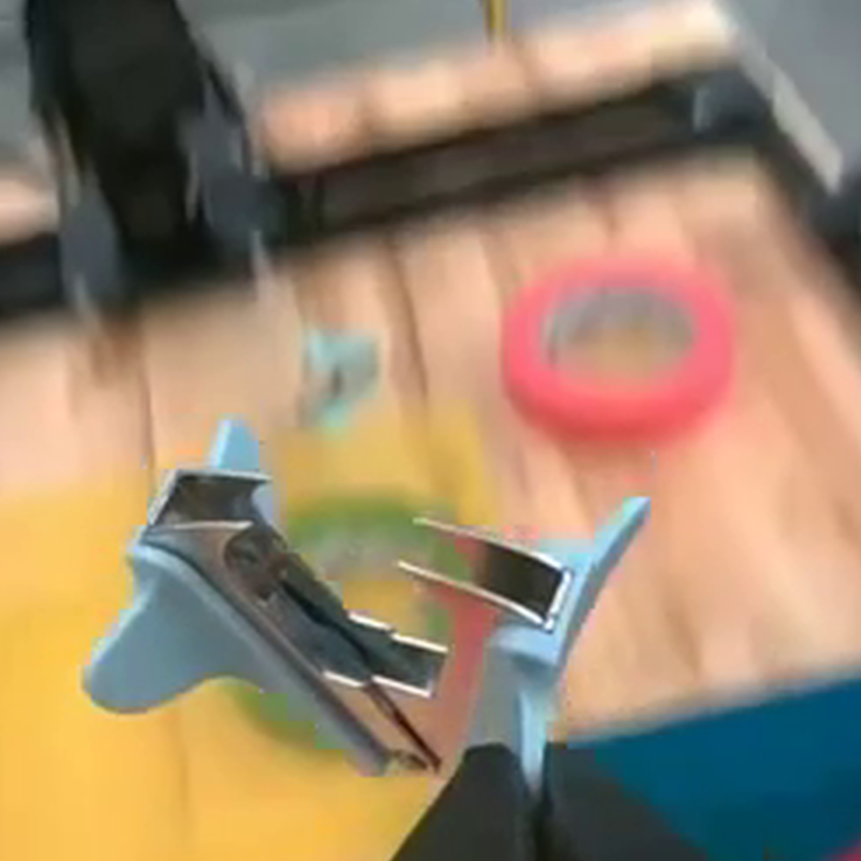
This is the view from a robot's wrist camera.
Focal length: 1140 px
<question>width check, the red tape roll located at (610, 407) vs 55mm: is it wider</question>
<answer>yep</answer>
